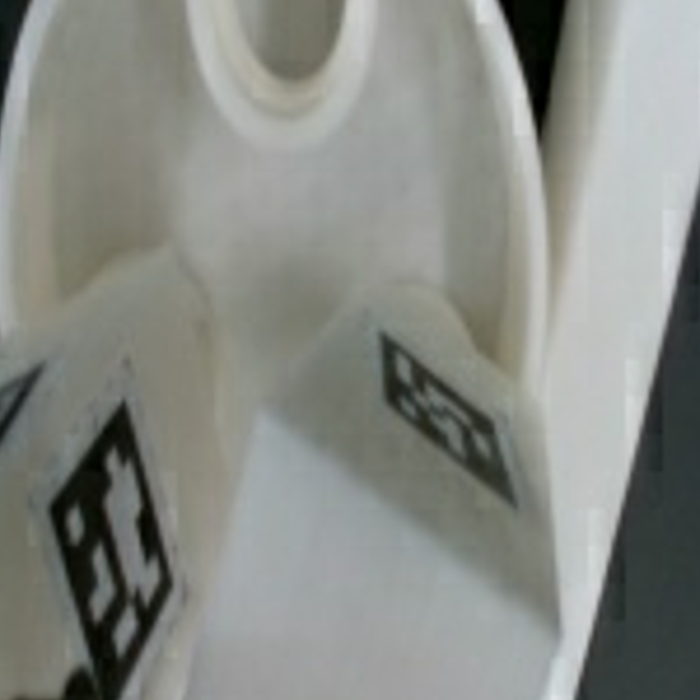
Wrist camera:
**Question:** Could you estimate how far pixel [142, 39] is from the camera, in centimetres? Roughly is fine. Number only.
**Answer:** 15

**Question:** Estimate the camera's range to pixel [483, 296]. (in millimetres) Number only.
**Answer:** 154

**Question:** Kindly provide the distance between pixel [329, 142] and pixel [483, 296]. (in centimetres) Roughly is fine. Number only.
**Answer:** 4

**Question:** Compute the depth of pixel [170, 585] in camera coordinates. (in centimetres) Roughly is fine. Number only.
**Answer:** 12

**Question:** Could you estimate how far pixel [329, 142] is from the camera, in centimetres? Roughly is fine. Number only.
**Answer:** 15

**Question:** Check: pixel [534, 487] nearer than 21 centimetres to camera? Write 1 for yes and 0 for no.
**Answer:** 1

